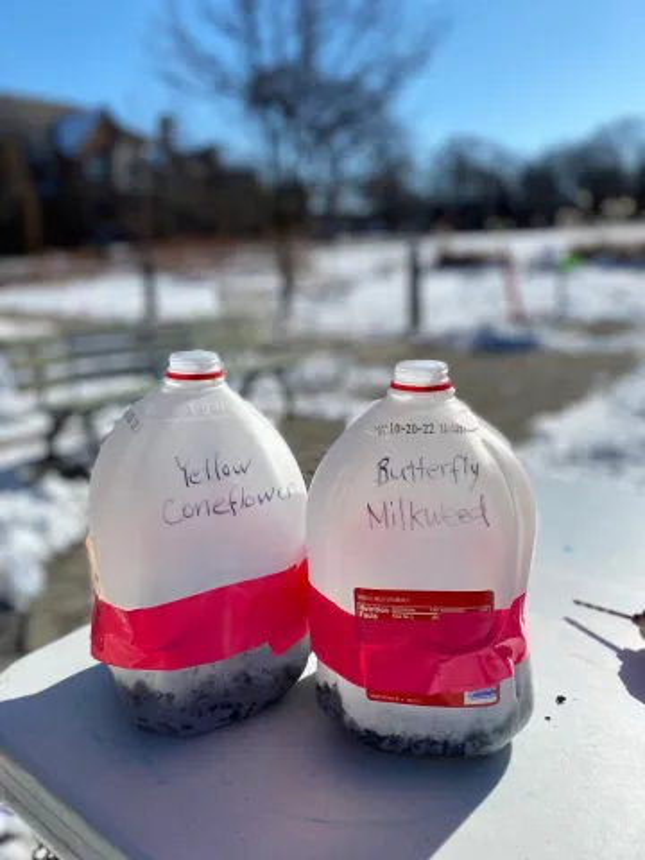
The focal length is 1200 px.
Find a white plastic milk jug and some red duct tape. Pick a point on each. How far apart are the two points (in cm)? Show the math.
White plastic milk jug: at (421, 576), depth ≈ 77.0 cm
Red duct tape: at (420, 642), depth ≈ 77.9 cm
Gap across the image ≈ 4.4 cm
Depth gap = 77.9 - 77.0 = 0.9 cm
Total distance = √(gap across the image² + depth gap²) = √(4.4² + 0.9²) = 4.5 cm
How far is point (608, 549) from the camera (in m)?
1.17
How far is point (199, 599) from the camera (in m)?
0.81
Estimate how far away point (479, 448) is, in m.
0.78
